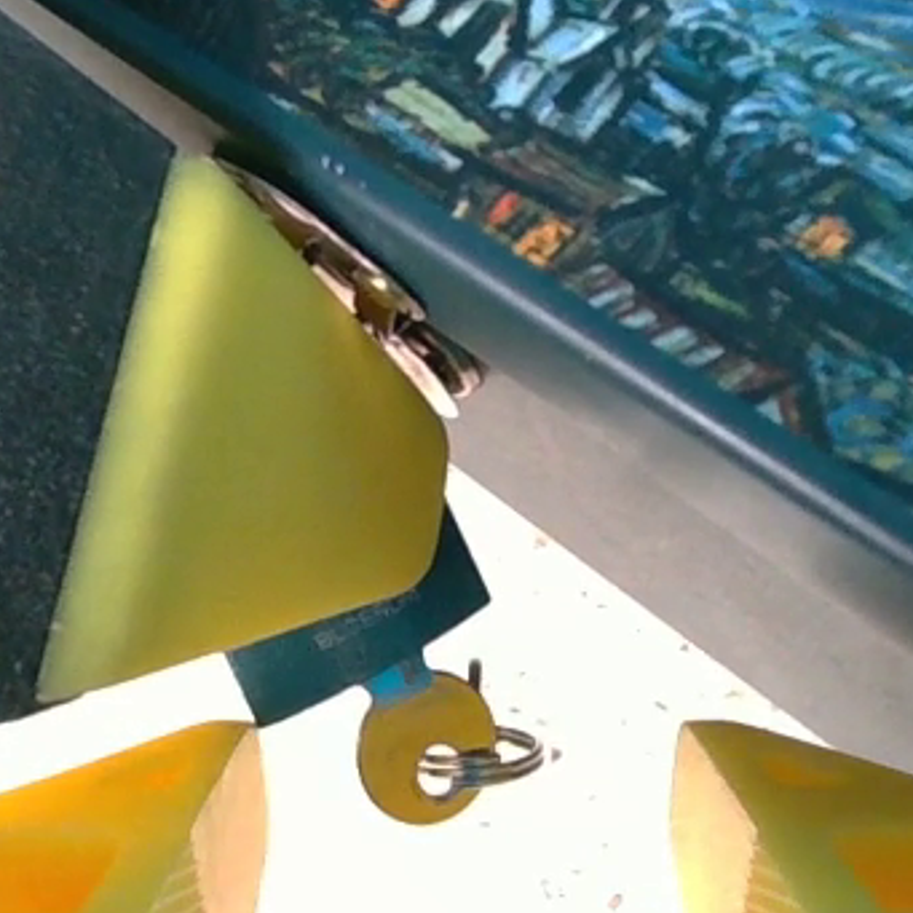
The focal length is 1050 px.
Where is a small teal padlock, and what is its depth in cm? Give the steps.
Pixel: (354, 654)
Opposite edges: (250, 703), (469, 558)
Size in the image = √((469 - 250)² + (703 - 558)²) = 263 px
Actual size ≈ 2.3 cm
Depth = focal length × actual size / size in the image = 1050 × 2.3 / 263 = 9.2 cm
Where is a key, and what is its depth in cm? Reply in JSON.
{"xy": [427, 753], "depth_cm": 9.9}
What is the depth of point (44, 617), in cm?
6.2
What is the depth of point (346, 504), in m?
0.081
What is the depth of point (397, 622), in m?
0.093
